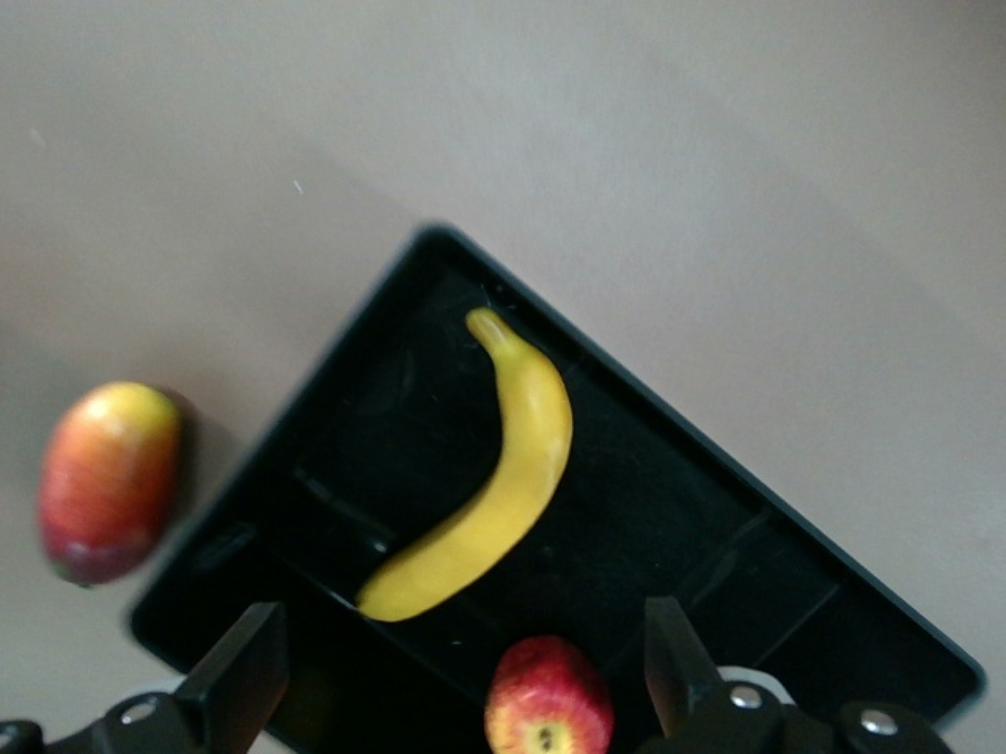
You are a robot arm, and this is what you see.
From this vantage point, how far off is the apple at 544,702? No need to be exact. about 32 centimeters
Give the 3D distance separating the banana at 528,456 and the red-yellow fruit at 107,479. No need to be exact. about 22 centimeters
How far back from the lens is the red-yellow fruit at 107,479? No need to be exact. about 32 centimeters
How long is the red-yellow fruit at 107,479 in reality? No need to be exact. about 12 centimeters
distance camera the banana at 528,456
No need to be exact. about 32 centimeters
